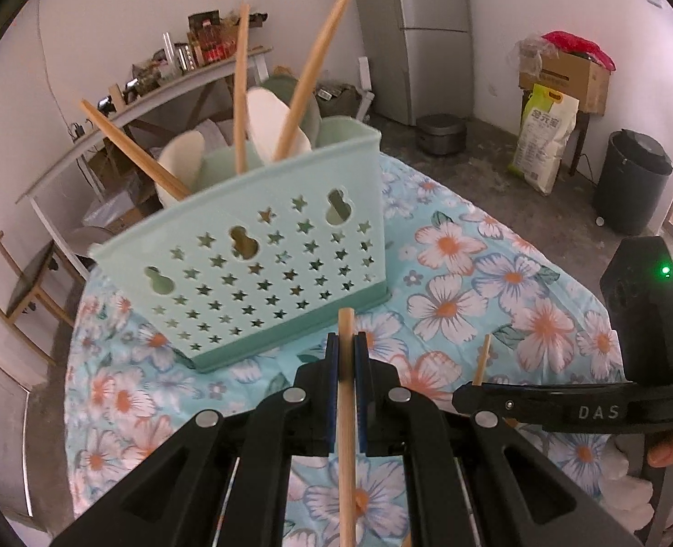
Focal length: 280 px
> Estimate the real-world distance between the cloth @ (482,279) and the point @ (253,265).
18.6 centimetres
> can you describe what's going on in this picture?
a black gripper is holding a thin wooden stick over a table with a blue floral cover. a pale green basket with utensils sticking out of it sits on the table. behind it there's a room with a cluttered shelf or table, a cardboard box and a dark bin on the floor.
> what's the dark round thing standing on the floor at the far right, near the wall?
it looks like a dark bin with a lid.
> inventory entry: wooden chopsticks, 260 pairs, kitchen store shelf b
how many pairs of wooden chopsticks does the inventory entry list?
260 pairs
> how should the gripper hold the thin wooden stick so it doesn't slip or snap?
pinch it firmly but gently and keep it upright without bending it.
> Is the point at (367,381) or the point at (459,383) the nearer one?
the point at (367,381)
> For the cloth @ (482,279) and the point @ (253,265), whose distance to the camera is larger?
the cloth
